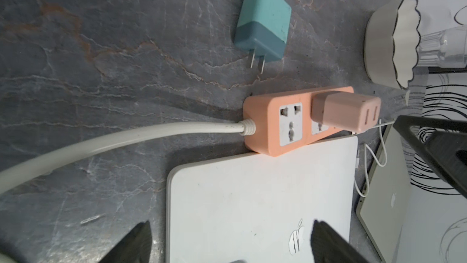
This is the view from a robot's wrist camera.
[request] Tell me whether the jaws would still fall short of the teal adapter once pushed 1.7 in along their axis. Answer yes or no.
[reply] Yes
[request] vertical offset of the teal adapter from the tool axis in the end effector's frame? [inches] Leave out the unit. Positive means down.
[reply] -2.7
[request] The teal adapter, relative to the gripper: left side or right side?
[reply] right
